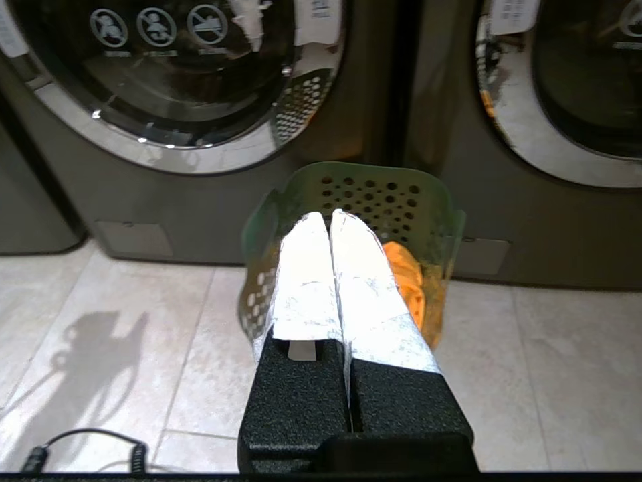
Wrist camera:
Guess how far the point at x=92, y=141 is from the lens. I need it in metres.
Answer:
0.747 metres.
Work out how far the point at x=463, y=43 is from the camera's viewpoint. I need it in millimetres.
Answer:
587 millimetres.
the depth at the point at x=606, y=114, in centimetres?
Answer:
65.0 centimetres.
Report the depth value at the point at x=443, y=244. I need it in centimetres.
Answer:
69.8 centimetres.
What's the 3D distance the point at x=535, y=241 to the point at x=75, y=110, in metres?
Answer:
0.862 metres.
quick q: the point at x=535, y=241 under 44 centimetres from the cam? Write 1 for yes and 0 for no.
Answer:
0
